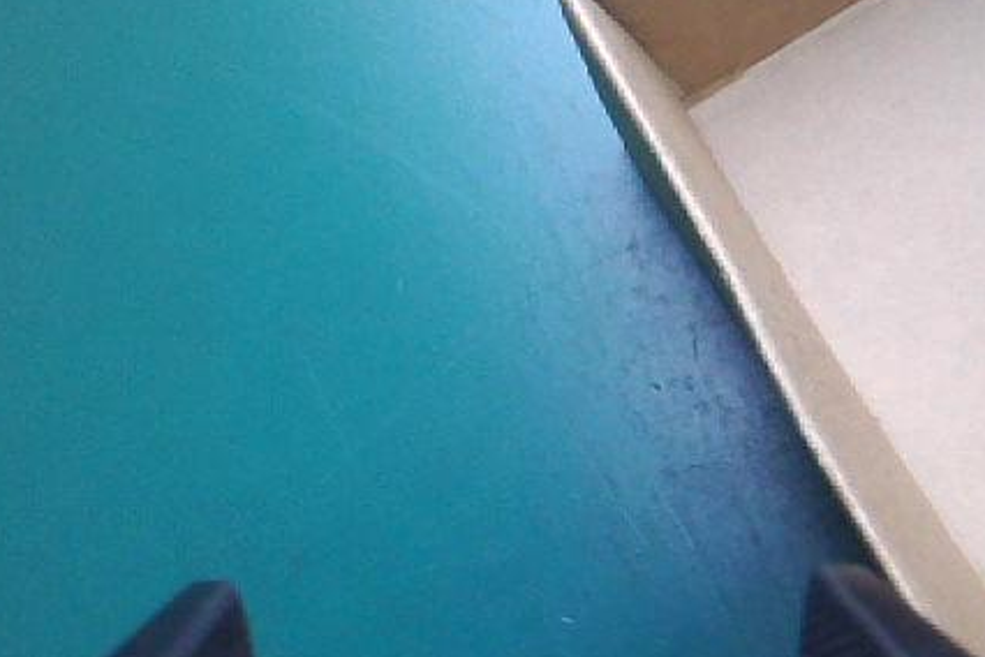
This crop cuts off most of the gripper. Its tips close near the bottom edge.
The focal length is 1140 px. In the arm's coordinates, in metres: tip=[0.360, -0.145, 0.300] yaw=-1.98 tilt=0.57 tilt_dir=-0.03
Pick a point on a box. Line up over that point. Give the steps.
Box: pixel (944, 100)
Going straight down, the gripper lands at: (704, 579)
Gap right in the image: about 0.075 m
Gap up in the image: about 0.129 m
Image right, in the arm's axes = (cos(yaw), sin(yaw)) = (cos(-1.98), sin(-1.98)) = (-0.398, -0.917)
Image up, in the arm's axes = (-sin(yaw), cos(yaw)) = (0.917, -0.398)
Move = gap right * image right + gap up * image up = 0.075 * (-0.398, -0.917) + 0.129 * (0.917, -0.398) = (0.088, -0.120) m
Target = tip + move = (0.360, -0.145) + (0.088, -0.120) = (0.448, -0.265) m
Distance to move = sqrt(0.088^2 + (-0.120)^2) = 0.149 m
Lined up to begin with (within 0.02 m)? 0.149 >= 0.02, so no
